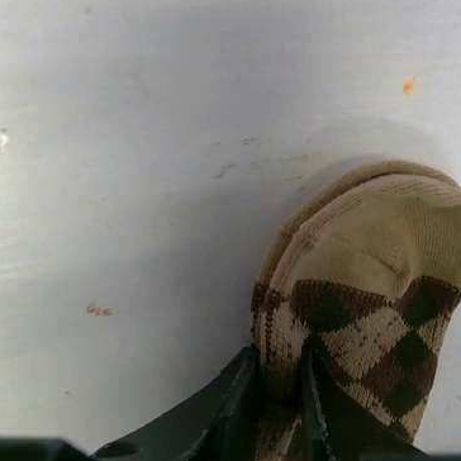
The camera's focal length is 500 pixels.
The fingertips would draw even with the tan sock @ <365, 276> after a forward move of 2.1cm.
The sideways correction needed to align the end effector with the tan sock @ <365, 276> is 2.6cm to the right.
